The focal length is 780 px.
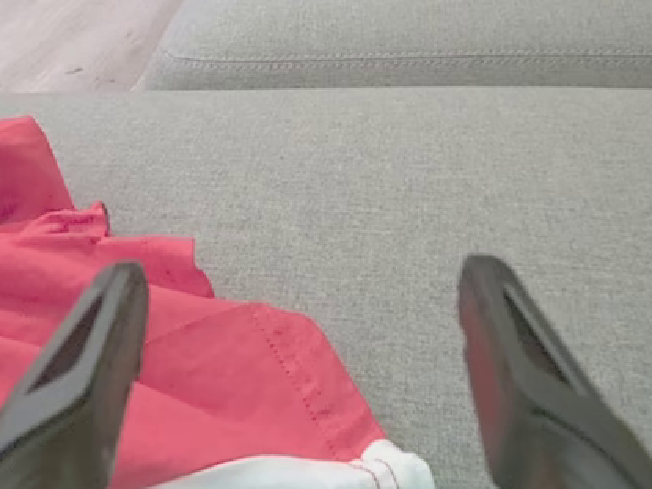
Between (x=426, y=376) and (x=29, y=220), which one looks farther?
(x=29, y=220)

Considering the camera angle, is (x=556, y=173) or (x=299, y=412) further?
(x=556, y=173)

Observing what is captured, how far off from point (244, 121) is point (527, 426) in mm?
366

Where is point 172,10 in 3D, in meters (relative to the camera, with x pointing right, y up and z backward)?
(-0.361, 0.548, -1.781)

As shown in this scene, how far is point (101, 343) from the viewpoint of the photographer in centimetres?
9.1

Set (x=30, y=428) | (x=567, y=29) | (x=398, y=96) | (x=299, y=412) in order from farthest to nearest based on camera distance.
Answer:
1. (x=567, y=29)
2. (x=398, y=96)
3. (x=299, y=412)
4. (x=30, y=428)

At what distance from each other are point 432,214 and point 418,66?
317mm

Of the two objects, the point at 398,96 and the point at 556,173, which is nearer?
the point at 556,173

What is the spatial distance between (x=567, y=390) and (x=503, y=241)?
24.1 centimetres

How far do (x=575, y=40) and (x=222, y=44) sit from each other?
0.934 feet

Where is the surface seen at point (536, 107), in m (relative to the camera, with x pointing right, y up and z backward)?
(0.118, 0.077, -0.437)

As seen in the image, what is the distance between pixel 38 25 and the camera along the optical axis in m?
1.74

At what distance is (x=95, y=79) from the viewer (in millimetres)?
1480

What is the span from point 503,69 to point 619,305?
368mm

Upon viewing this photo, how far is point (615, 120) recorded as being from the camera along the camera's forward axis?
0.42 meters

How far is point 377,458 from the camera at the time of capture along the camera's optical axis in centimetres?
21.7

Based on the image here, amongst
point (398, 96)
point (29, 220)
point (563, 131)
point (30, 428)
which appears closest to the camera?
point (30, 428)

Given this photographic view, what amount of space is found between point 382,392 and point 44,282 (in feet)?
0.38

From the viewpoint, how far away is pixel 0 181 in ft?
1.05

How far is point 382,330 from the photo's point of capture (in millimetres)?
279

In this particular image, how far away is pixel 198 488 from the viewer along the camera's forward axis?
0.21m

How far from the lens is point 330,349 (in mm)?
250

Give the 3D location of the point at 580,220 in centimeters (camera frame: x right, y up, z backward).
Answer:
(10.7, 1.0, -32.9)
